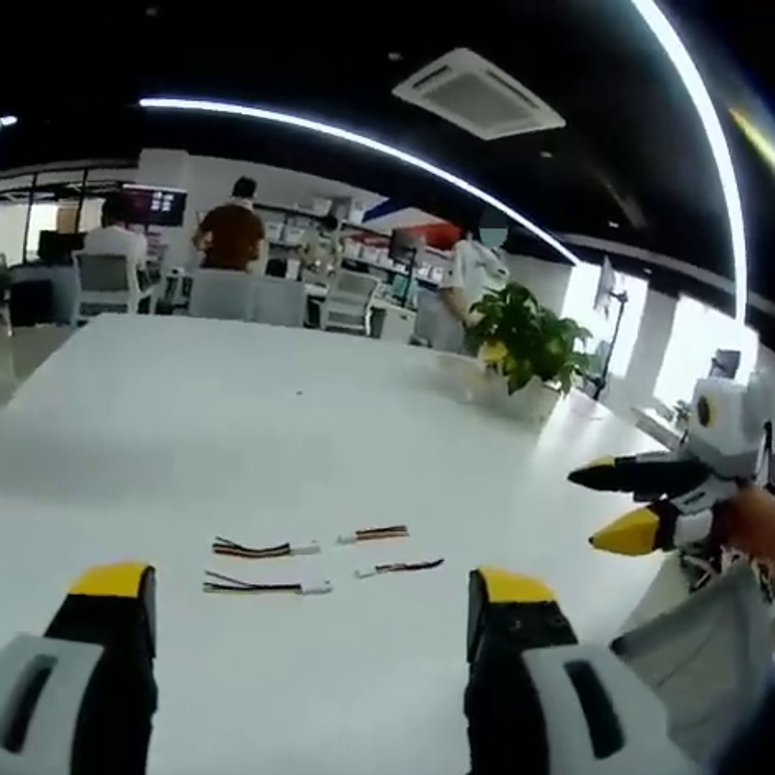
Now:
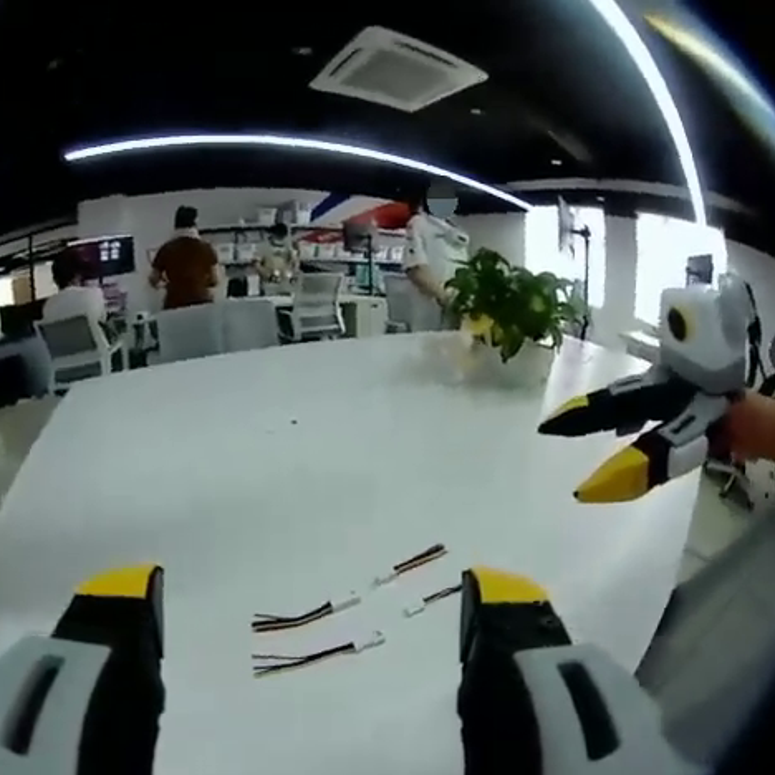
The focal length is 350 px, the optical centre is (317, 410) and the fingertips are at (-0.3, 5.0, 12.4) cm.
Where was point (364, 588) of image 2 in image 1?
[326, 542]
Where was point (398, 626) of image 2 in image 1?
[347, 583]
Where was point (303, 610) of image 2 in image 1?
[263, 545]
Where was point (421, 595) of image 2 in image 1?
[375, 563]
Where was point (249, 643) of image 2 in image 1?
[205, 559]
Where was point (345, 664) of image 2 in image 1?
[291, 602]
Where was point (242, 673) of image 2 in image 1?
[193, 585]
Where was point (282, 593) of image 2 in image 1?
[248, 527]
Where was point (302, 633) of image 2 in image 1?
[256, 564]
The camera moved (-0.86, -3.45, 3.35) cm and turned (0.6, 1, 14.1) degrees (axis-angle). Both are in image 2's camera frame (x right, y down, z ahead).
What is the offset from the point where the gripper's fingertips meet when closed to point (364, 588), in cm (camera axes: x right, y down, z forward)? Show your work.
In image 1: (326, 542)
Lens distortion: too large to triangulate
Estimated depth ≈ 27.8 cm
Right of the camera ≈ 4.2 cm
Down from the camera ≈ 15.7 cm
Offset = (right, down, depth) − fingertips = (4.2, 15.7, 27.8) − (-0.3, 5.0, 12.4) = (4.5, 10.7, 15.4) cm
Is that point where the fingertips would close? no
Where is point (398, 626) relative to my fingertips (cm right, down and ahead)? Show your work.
In image 1: (347, 583)
Lens distortion: too large to triangulate
Estimated depth ≈ 23.6 cm
Right of the camera ≈ 6.5 cm
Down from the camera ≈ 17.3 cm
Offset = (right, down, depth) − fingertips = (6.5, 17.3, 23.6) − (-0.3, 5.0, 12.4) = (6.8, 12.3, 11.2) cm
Is that point where the fingertips would close? no
